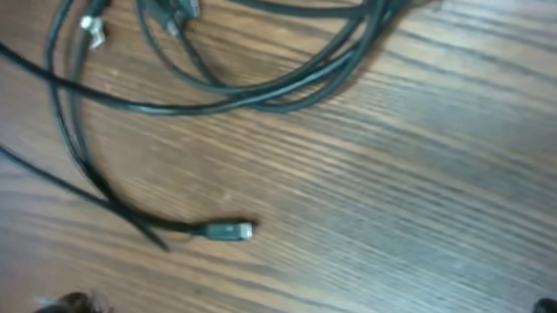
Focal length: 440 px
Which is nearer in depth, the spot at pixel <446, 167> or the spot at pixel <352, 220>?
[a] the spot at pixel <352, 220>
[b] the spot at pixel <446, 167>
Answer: [b]
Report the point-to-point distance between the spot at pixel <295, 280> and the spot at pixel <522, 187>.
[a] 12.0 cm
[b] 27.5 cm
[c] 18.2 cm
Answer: [a]
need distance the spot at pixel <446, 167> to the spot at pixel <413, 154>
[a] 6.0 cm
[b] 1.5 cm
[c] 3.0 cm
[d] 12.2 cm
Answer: [b]
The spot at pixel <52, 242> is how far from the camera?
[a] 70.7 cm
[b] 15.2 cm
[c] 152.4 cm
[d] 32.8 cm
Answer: [d]
